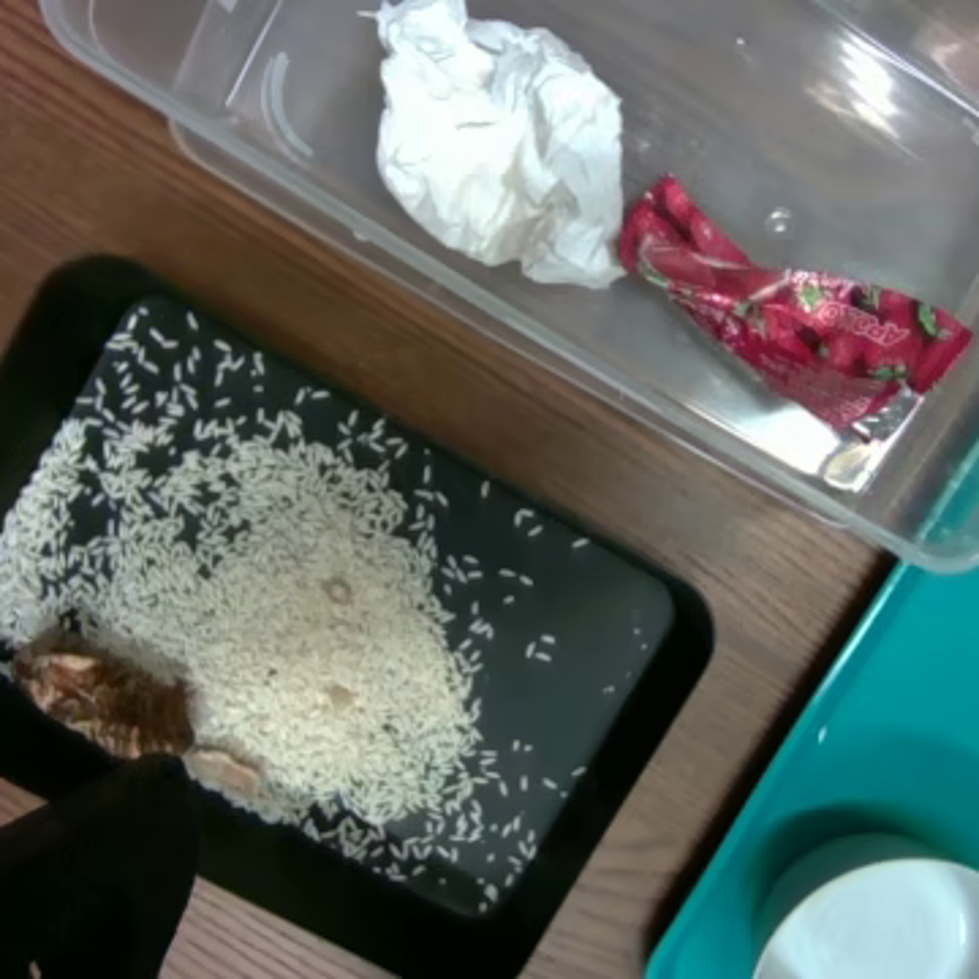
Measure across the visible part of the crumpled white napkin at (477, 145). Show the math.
Real size ≈ 8.6 cm
Edge pixels: (376, 147), (621, 143)
Size in the image = sqrt((621 - 376)^2 + (147 - 143)^2) = 245 px
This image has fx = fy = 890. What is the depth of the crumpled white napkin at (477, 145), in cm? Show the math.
Depth = focal length * real size / size in the image = 890 * 8.6 / 245 = 31.2 cm
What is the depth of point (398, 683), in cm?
35.6
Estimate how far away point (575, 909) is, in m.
0.38
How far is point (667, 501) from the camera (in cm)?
36.1
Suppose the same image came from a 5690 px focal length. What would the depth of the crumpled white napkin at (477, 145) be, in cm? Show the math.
Depth = focal length * real size / size in the image = 5690 * 8.6 / 245 = 199.7 cm
